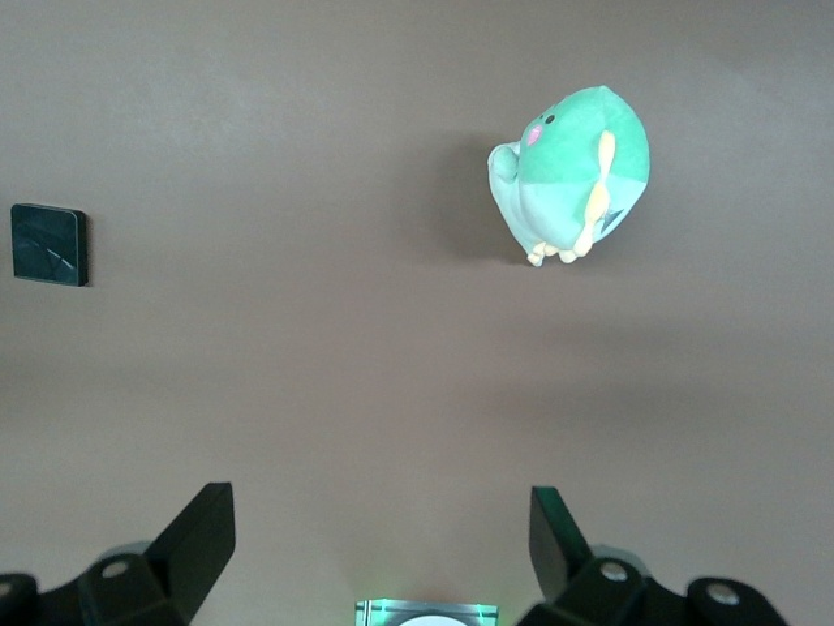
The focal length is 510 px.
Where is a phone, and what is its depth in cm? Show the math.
Location: (51, 243)
Edge pixels: (49, 206), (49, 282)
Size in pixels = 282 - 206 = 76 px
Actual size ≈ 8.4 cm
Distance = focal length * actual size / size in pixels = 510 * 8.4 / 76 = 56.4 cm
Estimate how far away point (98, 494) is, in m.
0.641
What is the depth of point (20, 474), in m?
0.634
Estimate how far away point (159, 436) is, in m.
0.622
